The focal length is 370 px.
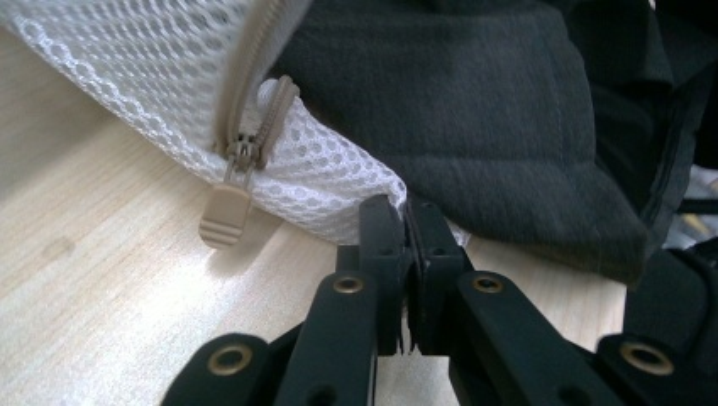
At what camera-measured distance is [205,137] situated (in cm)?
8.8

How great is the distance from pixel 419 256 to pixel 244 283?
0.054 metres

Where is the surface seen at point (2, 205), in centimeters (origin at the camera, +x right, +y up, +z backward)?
(-9.2, -0.1, -9.5)

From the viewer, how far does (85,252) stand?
0.095m

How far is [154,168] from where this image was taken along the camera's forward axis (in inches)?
4.42

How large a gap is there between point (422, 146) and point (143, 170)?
0.301ft

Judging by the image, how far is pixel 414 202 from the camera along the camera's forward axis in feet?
0.308

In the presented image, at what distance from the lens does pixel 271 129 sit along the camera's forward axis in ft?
0.284

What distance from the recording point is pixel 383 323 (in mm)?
74

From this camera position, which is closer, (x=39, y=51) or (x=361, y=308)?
(x=361, y=308)

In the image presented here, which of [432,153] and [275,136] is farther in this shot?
[432,153]

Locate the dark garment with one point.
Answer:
[473,109]

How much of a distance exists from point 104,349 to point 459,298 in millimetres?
83

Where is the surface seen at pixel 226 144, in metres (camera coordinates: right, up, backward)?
(-0.032, 0.014, -0.088)

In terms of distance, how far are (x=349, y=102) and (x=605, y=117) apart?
0.531 feet

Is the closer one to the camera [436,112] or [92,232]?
[92,232]

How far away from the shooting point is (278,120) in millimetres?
86

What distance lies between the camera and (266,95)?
8.7cm
